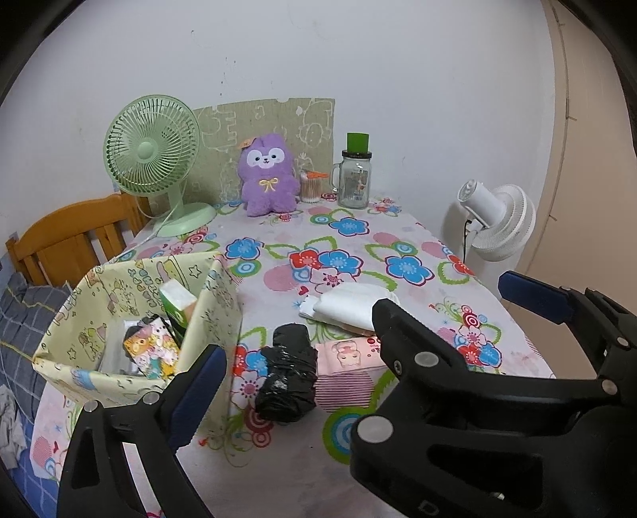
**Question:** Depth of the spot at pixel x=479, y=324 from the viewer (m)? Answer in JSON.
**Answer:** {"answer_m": 0.279}

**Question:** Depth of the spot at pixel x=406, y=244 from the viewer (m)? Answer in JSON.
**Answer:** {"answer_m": 0.446}

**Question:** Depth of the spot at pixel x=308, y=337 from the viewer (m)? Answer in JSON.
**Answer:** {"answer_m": 0.254}

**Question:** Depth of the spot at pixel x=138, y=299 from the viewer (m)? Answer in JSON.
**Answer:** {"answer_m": 0.239}

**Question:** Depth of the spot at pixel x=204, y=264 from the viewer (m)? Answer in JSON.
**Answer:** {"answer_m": 0.233}

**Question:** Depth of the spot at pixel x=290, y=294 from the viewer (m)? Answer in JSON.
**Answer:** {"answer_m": 0.330}

